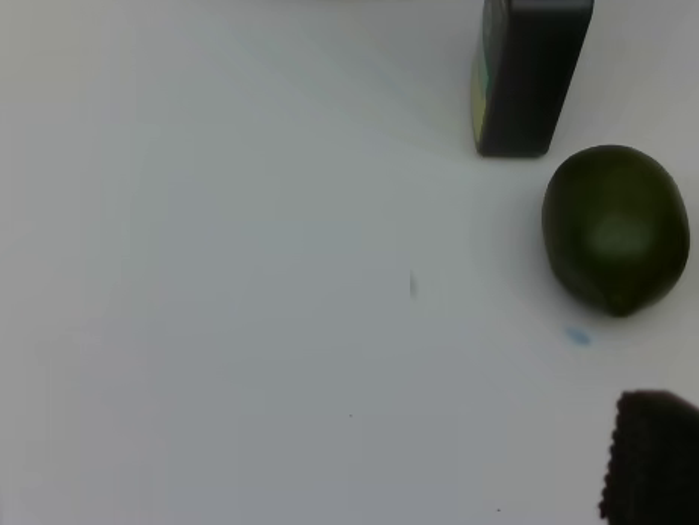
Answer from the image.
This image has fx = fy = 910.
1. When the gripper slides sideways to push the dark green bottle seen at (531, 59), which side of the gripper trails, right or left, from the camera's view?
left
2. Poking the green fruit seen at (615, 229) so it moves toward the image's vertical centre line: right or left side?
right
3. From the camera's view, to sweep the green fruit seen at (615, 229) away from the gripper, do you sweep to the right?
yes
